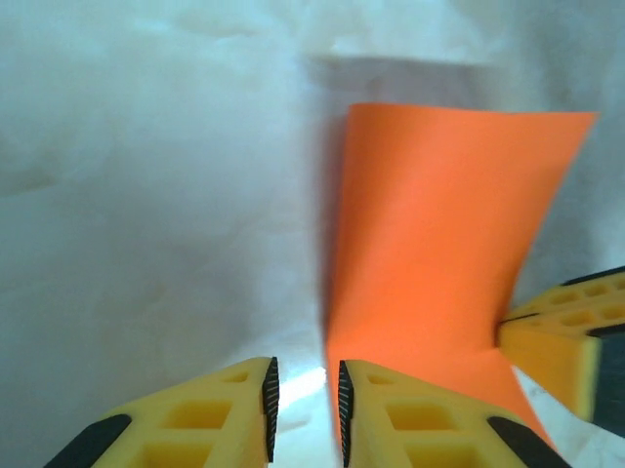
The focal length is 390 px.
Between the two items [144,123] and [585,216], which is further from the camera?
[585,216]

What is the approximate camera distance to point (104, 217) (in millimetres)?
87

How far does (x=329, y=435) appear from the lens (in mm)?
122

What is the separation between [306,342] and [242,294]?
2.6 cm

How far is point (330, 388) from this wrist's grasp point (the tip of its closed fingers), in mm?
32

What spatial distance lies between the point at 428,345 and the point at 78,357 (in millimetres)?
116

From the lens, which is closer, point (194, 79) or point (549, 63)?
point (194, 79)

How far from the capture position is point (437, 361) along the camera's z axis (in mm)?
149

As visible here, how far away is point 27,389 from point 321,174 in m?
0.090

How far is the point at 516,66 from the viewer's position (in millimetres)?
175

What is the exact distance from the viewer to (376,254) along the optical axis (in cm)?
12.6

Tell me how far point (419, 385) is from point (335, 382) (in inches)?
2.07

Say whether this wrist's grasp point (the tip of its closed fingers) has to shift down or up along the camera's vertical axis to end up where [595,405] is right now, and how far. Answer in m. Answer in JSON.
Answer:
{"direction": "down", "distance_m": 0.026}

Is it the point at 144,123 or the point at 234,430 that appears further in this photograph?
the point at 144,123

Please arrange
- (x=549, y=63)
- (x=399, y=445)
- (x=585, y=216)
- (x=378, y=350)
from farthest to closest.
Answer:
1. (x=585, y=216)
2. (x=549, y=63)
3. (x=378, y=350)
4. (x=399, y=445)

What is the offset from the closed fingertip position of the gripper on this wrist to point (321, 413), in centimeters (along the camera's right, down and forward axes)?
(0.4, 2.1, 2.6)

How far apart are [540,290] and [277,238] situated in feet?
0.493

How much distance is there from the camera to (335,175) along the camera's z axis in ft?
0.399

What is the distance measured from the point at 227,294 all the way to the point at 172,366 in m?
0.022

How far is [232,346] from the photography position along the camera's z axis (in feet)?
0.341

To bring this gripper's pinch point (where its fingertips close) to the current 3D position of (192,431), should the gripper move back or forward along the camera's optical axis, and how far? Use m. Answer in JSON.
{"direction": "back", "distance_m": 0.035}

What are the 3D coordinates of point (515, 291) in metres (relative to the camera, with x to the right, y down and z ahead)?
(0.097, 0.025, 0.177)

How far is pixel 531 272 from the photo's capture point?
18.5 cm

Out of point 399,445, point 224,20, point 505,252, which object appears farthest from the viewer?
point 505,252

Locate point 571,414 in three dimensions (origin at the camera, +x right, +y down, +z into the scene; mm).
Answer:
(147, 99, 210)

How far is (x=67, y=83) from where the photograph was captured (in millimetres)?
82

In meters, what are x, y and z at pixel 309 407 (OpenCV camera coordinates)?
(0.001, 0.052, 0.118)
